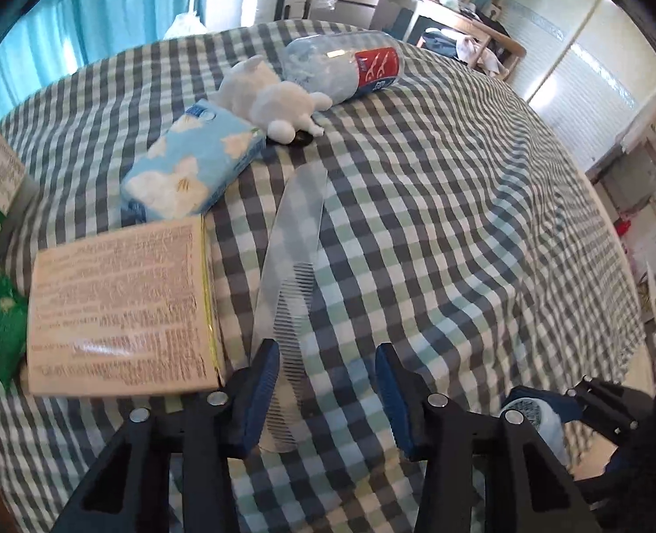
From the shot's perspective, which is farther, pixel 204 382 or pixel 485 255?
pixel 485 255

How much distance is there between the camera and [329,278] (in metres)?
0.129

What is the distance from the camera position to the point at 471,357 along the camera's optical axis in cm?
12.3

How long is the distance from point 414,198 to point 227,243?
114 millimetres

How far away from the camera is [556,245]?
0.202 meters

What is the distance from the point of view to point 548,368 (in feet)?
0.478

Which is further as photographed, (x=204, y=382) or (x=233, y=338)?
(x=233, y=338)

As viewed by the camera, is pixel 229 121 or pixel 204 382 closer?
pixel 204 382

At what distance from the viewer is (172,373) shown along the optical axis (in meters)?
0.075

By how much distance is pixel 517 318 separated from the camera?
0.507 feet

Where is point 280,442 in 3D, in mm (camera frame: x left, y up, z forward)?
(21, -77, 100)

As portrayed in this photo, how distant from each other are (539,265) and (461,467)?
21.4 cm

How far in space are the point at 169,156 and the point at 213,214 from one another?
0.040 m

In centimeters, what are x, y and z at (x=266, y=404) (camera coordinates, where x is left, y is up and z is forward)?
(2.2, -4.9, 8.5)

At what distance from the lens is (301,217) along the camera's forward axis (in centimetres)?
13.7

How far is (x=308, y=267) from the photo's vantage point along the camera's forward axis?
0.423 ft

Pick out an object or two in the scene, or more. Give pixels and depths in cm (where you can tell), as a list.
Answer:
- red label (378, 66): 16.0 cm
- white plush toy (271, 99): 13.3 cm
- green sachet (3, 332)
- transparent comb (288, 270)
- beige printed box (117, 305): 7.6 cm
- blue tissue pack (192, 172): 11.3 cm

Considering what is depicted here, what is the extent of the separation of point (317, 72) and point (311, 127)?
0.167 feet
